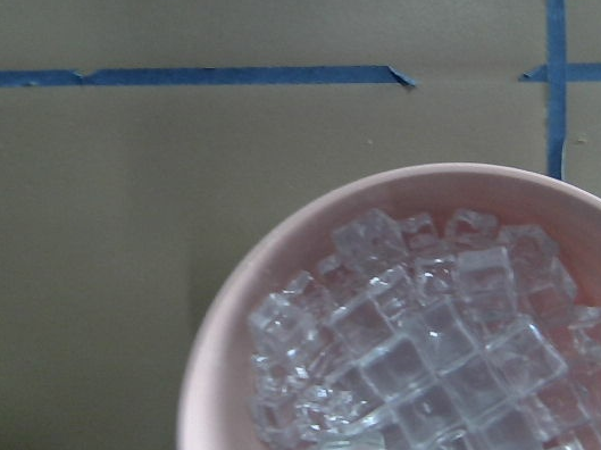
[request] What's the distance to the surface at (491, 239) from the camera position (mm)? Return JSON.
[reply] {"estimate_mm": 225}
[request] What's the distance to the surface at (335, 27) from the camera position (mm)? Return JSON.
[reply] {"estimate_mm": 296}
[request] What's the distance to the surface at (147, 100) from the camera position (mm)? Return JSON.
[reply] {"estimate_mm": 306}
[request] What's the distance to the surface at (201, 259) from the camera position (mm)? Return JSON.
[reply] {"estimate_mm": 300}
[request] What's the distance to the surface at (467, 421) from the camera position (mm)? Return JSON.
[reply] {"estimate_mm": 218}
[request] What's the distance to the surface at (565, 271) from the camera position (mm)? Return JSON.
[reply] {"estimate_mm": 224}
